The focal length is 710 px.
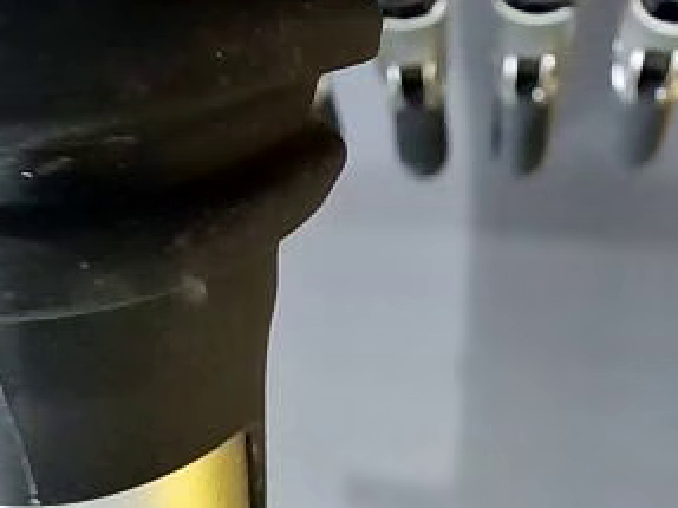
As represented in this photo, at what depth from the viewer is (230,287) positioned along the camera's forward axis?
0.066m

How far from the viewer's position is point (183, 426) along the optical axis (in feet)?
0.238

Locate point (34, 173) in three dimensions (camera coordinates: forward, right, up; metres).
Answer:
(0.058, -0.022, 0.006)

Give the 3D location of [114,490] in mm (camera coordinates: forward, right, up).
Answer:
(74, -22, -23)

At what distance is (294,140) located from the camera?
0.229 ft

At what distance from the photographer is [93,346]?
0.065 m

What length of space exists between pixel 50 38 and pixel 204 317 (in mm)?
26

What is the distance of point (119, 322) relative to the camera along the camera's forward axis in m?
0.064

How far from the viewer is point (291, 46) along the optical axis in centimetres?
6.3

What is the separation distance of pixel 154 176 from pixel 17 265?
0.039ft

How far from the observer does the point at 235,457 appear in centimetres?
7.9

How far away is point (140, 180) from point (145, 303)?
0.010 metres

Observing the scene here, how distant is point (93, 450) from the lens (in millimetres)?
71

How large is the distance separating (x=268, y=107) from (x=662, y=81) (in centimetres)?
13.6

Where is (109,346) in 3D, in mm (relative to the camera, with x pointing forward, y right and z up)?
(65, -19, -8)

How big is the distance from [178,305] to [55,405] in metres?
0.015

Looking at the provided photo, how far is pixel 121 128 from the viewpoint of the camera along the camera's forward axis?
0.182 feet
